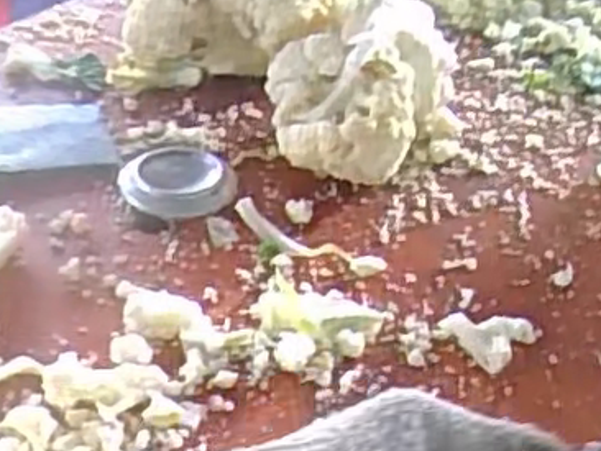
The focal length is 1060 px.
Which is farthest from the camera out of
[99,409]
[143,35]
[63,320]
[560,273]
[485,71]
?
[485,71]

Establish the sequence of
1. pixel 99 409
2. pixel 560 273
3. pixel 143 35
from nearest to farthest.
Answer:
1. pixel 99 409
2. pixel 560 273
3. pixel 143 35

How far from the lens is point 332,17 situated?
0.611m

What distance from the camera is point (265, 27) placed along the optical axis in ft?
1.996

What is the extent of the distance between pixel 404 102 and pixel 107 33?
0.246 m

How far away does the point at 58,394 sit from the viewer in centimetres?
42.8

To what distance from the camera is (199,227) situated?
53.9 cm

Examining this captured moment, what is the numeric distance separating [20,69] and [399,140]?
0.848ft

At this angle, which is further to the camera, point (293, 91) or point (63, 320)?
point (293, 91)

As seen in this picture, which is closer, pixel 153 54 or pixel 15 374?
pixel 15 374

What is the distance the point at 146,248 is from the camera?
523 millimetres

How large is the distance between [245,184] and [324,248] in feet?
0.220

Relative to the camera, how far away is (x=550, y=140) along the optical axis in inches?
24.88

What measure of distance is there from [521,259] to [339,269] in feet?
0.312

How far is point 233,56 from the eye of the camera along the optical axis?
64.6 cm

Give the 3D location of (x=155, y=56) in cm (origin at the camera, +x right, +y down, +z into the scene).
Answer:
(-8.9, -10.3, 64.3)

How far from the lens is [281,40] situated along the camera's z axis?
61.0 cm

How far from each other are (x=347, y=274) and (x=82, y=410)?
0.495 feet

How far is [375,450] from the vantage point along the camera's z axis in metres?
0.315

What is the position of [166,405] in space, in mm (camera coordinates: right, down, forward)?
(-54, 73, 428)

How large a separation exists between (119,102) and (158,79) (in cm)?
3.4

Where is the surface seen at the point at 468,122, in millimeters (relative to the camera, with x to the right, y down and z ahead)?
(102, -63, 642)

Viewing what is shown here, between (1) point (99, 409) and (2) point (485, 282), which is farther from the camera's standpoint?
(2) point (485, 282)
